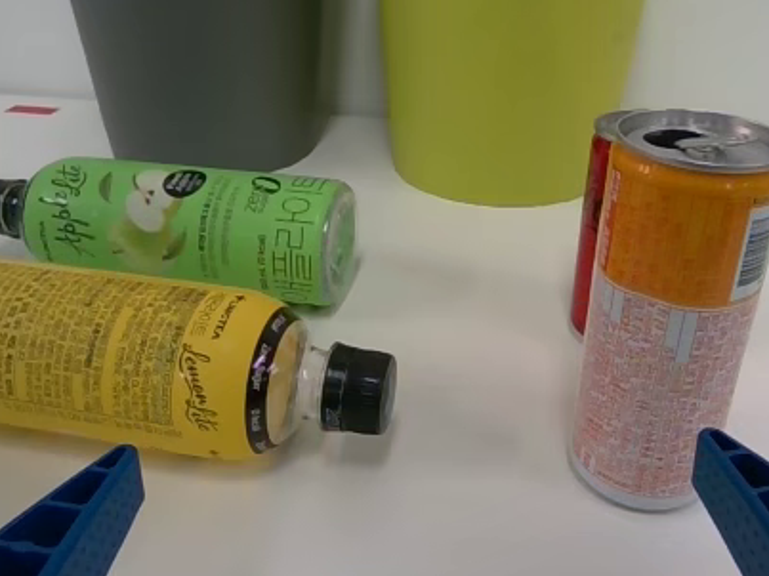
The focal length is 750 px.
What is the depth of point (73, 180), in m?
0.37
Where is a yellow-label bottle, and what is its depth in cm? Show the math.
Pixel: (193, 369)
Opposite edges: (163, 448), (185, 282)
Size in the image = sqrt((185 - 163)**2 + (448 - 282)**2) = 167 px
Physical size ~ 6.0 cm
Depth = focal length * physical size / size in the image = 750 * 6.0 / 167 = 26.9 cm
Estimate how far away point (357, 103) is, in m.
0.66
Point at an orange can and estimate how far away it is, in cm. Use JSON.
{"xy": [687, 229], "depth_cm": 21.3}
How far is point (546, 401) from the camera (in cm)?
32.0
